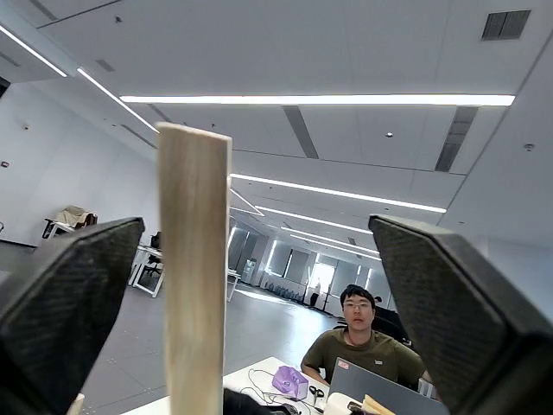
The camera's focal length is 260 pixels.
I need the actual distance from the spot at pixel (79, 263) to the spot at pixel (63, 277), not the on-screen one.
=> approx. 0.2 inches
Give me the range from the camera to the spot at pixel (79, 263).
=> approx. 2.4 inches
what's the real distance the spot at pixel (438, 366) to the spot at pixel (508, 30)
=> approx. 78.9 inches
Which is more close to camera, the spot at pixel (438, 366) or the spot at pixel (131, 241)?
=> the spot at pixel (438, 366)
